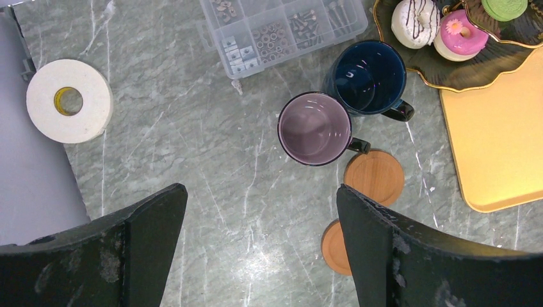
Prompt: If the robot grabbed at the view's centre and missed the white tape roll, on which side of the white tape roll did that attempt land, right or left?
Response: right

Prompt: If this photo were flipped top-to-bottom, would the mauve mug located at (314, 125) appear to the left or right of the white tape roll?
Response: right

Prompt: If the robot collected items in top-down order as shown in the photo, which of the mauve mug located at (314, 125) or the white tape roll would be collected later?
Response: the mauve mug

